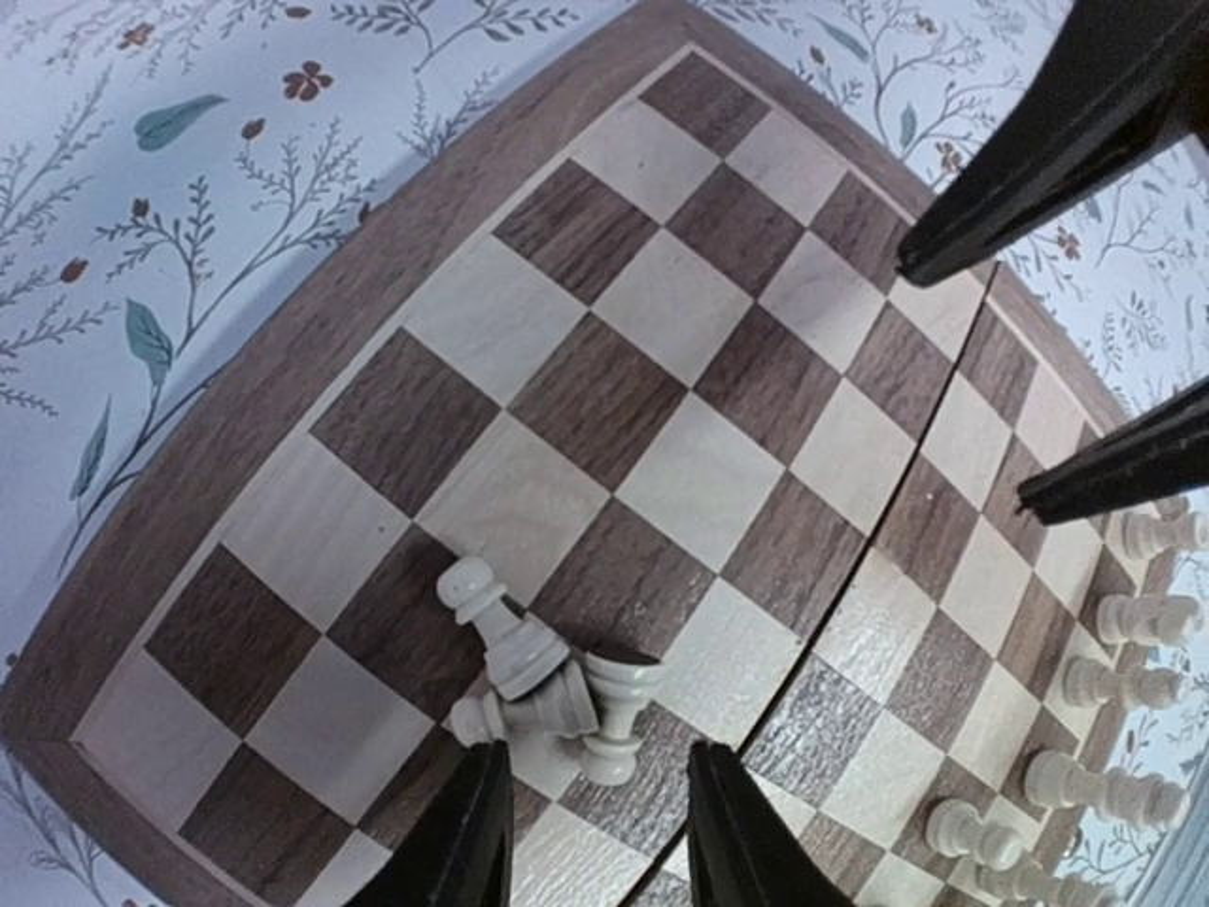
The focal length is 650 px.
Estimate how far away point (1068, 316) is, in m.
0.221
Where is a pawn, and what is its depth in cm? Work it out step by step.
Location: (526, 650)
Endpoints: (441, 576), (544, 679)
Apparent size = sqrt((544 - 441)^2 + (679 - 576)^2) = 146 px
Real size ≈ 2.8 cm
Distance = focal length * real size / apparent size = 650 * 2.8 / 146 = 12.5 cm
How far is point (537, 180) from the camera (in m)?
0.149
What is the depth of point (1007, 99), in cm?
24.5
